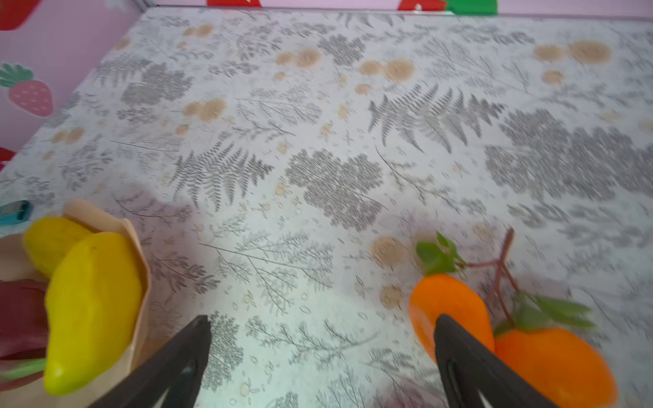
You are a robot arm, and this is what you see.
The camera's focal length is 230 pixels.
Operator: is the gripper right of the yellow oblong fruit at x=53, y=234
Answer yes or no.
Robot: Yes
Operator: How much does the wrist need to advance for the fingertips to be even with the yellow oblong fruit at x=53, y=234? Round it. Reply in plain English.
Robot: The remaining forward travel before the fingers are even with the yellow oblong fruit at x=53, y=234 is 5in.
